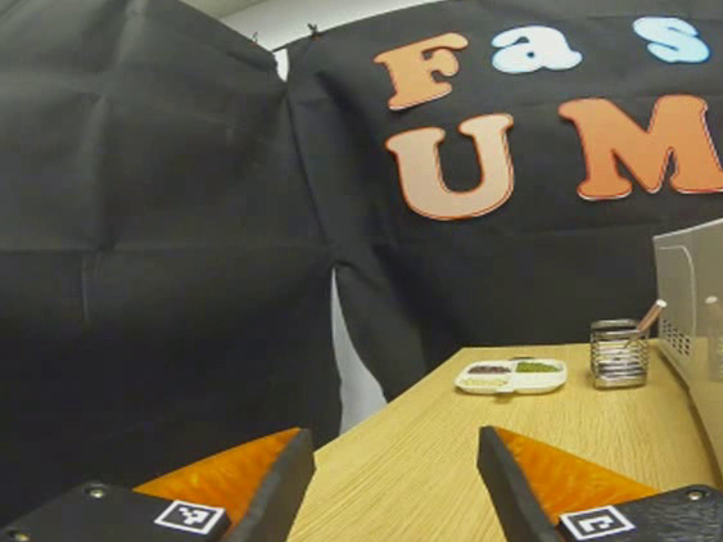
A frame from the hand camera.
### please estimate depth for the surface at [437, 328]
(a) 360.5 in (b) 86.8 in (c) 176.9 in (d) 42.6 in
(d) 42.6 in

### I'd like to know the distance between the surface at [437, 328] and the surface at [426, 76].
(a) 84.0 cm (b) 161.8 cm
(a) 84.0 cm

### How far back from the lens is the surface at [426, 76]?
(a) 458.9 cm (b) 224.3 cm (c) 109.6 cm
(c) 109.6 cm

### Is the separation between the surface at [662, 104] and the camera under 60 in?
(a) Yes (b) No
(a) Yes

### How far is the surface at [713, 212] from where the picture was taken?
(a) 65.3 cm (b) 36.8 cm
(a) 65.3 cm

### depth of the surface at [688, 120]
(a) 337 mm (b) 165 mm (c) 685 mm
(c) 685 mm

